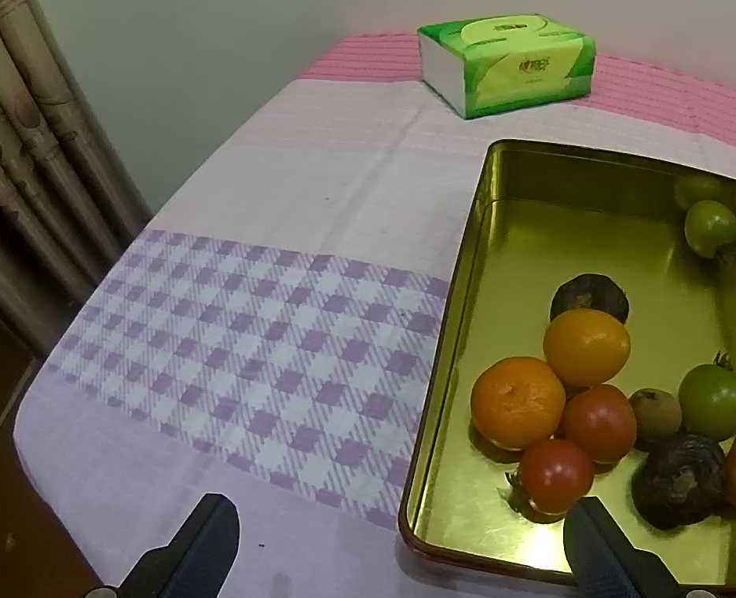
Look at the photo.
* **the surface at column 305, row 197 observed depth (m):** 0.34
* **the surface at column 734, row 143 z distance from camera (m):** 0.33
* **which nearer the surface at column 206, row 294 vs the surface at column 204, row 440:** surface at column 204, row 440
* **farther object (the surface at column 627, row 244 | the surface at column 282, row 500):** surface at column 627, row 244
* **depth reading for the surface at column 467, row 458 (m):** 0.20
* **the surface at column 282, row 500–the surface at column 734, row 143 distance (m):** 0.46
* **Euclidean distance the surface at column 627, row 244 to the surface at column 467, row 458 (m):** 0.17
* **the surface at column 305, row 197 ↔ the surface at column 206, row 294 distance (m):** 0.10
